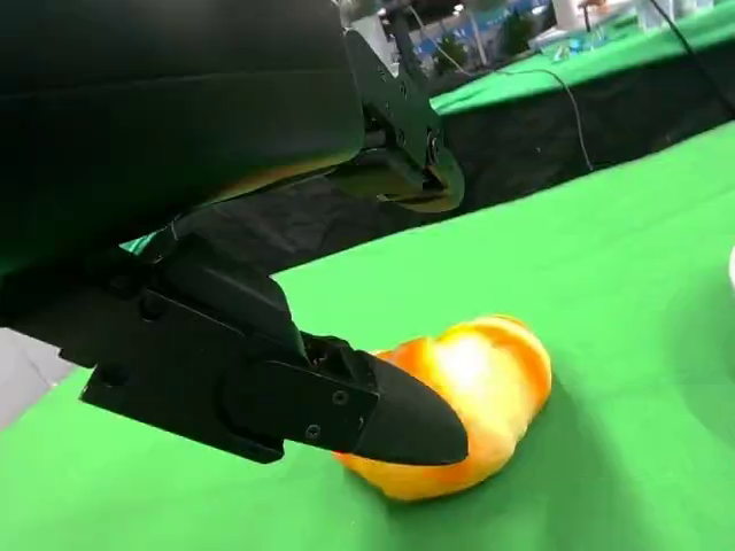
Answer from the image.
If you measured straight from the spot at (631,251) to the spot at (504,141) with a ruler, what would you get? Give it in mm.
489
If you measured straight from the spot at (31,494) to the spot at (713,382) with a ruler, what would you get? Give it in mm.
423
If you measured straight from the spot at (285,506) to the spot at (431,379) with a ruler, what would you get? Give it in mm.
103
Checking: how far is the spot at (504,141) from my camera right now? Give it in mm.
735
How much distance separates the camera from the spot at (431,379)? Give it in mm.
168
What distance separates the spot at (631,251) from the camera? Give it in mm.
294
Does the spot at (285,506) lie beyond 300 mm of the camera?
Nope.
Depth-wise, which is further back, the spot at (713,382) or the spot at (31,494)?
spot at (31,494)
